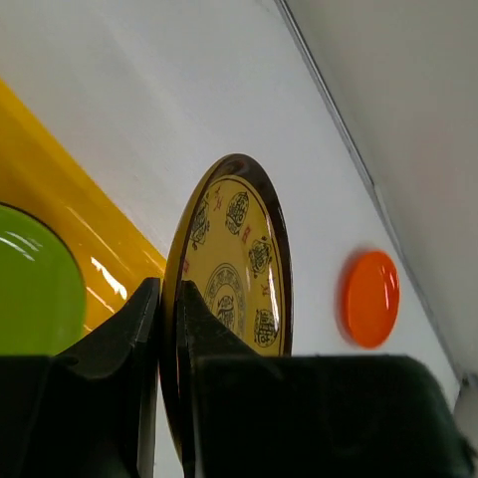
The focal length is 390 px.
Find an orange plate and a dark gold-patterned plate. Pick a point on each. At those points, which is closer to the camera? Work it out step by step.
Orange plate: at (371, 291), depth ~ 59.5 cm
Dark gold-patterned plate: at (229, 248), depth ~ 20.0 cm
Comparison: 20.0 < 59.5
Answer: dark gold-patterned plate
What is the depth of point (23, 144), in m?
0.261
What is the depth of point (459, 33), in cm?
41.3
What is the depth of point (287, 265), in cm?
24.9
